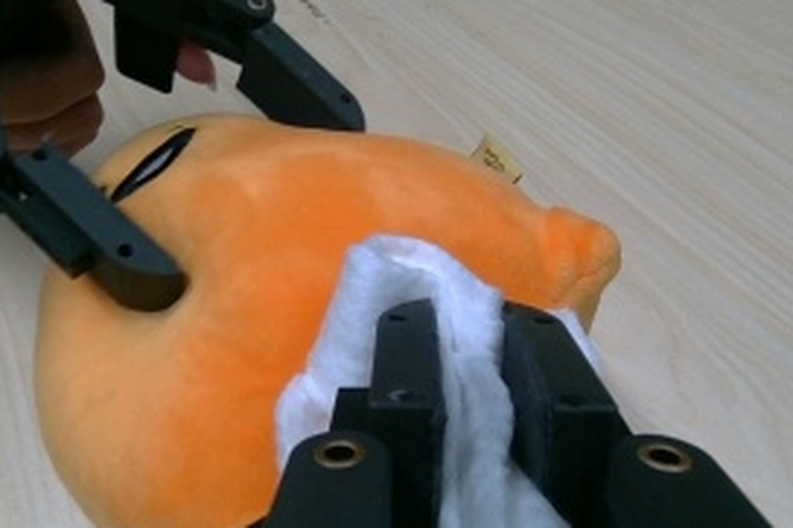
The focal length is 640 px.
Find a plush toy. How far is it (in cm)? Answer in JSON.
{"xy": [258, 196], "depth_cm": 13.3}
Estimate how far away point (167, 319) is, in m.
0.129
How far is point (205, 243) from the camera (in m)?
0.133
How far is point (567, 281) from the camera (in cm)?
12.3
